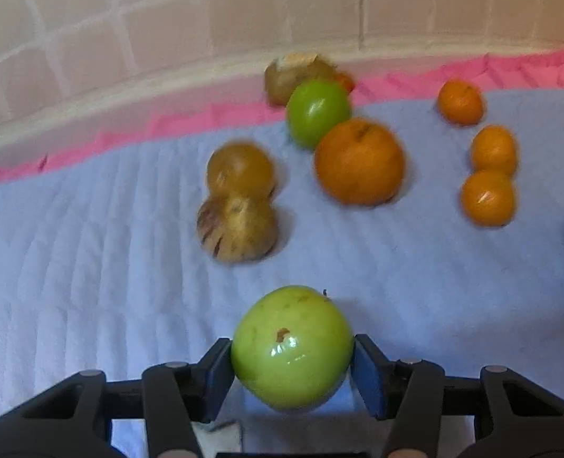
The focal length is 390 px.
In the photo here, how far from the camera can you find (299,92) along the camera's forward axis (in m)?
0.261

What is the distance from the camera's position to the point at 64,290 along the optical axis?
7.70 inches

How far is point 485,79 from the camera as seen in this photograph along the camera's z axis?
341mm

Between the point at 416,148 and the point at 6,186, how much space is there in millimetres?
311

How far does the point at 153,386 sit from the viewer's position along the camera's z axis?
0.086 m

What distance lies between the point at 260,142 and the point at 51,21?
0.232m

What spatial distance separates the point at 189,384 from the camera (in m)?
0.100

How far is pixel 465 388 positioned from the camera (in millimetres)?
84

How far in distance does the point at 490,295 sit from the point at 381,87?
214mm

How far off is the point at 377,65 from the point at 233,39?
0.466 feet

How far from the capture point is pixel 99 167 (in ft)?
0.836

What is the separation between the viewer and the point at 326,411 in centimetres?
15.9

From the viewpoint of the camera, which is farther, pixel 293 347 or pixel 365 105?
pixel 365 105

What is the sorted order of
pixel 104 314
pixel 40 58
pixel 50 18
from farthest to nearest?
pixel 40 58 > pixel 50 18 > pixel 104 314

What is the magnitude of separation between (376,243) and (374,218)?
0.059ft

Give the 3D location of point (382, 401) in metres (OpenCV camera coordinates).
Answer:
(0.027, 0.047, 0.097)

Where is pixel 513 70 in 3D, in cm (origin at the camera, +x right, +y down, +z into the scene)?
(25.1, -17.8, 35.3)

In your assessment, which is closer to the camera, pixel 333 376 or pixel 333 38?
pixel 333 376

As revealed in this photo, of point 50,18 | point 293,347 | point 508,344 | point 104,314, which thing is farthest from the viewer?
point 50,18

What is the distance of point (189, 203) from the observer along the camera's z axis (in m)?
0.239

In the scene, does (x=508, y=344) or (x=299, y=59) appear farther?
(x=299, y=59)

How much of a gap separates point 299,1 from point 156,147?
191 mm

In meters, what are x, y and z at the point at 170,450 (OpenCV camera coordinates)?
(-0.020, 0.039, 0.060)
